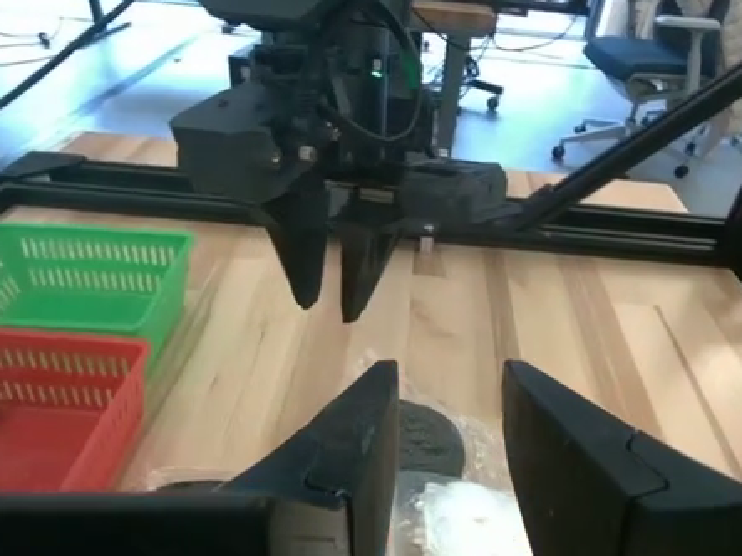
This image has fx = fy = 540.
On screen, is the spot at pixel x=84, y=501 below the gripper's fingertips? yes
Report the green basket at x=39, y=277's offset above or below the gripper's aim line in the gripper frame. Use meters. 0.080 down
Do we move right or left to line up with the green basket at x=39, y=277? left
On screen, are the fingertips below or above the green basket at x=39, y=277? below
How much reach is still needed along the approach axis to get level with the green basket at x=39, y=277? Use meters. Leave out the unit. 0.306
